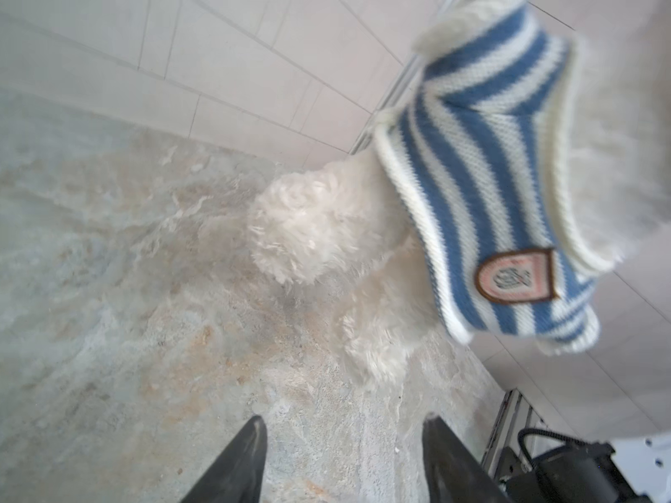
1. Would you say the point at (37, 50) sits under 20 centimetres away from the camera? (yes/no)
No.
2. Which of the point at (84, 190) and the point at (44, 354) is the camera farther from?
point at (84, 190)
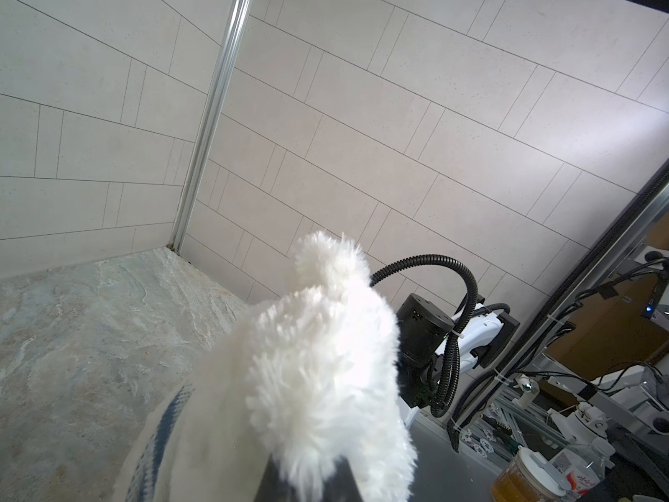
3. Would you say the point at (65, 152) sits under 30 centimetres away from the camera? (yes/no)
No.
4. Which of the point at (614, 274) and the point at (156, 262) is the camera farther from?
point at (156, 262)
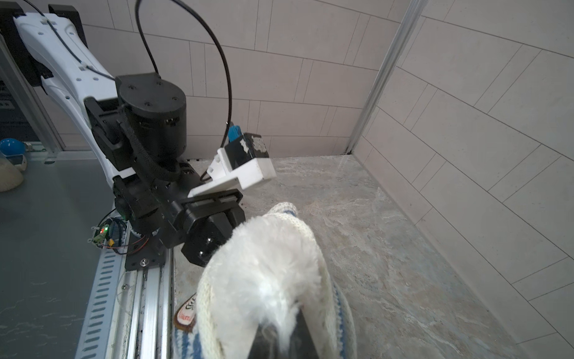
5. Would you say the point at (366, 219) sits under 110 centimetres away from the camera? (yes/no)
Yes.
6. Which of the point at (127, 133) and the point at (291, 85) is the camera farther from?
point at (291, 85)
